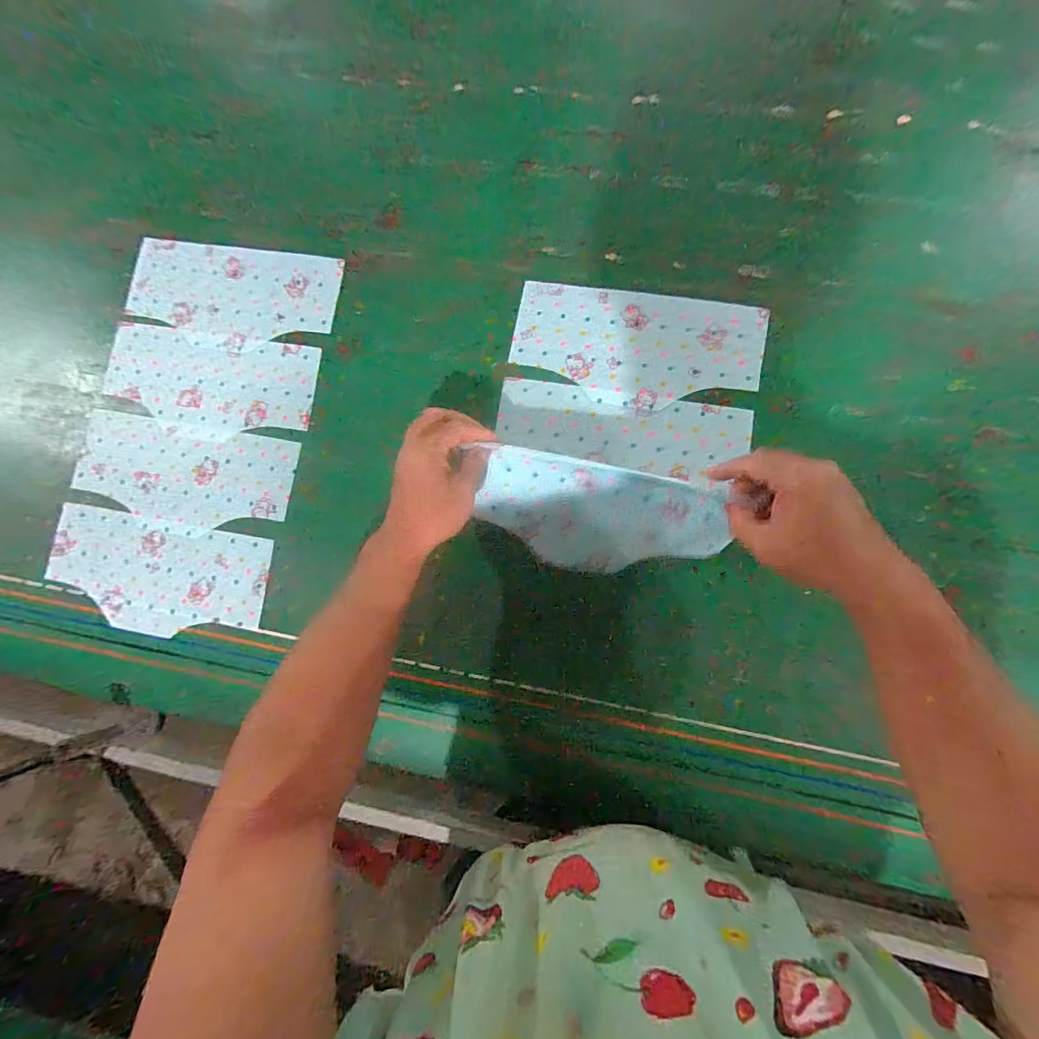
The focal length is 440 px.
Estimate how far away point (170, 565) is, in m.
0.536
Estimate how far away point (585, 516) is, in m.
0.433
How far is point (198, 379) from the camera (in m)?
0.555
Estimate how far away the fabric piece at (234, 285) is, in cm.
56.8
